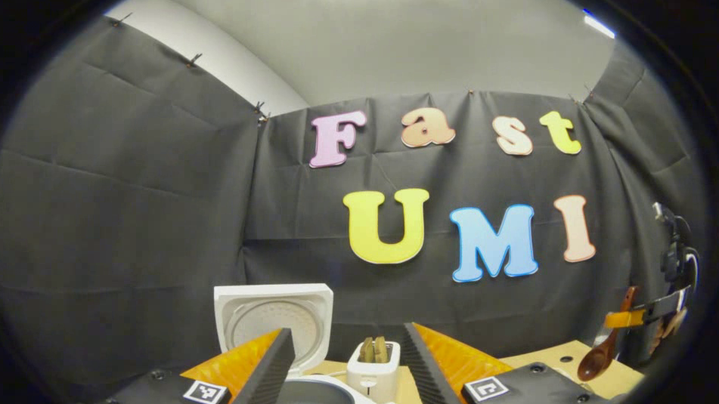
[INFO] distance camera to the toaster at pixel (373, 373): 17.4 inches.
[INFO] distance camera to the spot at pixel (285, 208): 45.2 inches.
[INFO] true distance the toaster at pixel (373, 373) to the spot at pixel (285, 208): 36.3 inches.
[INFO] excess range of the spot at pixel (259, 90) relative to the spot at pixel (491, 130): 49.6 inches.
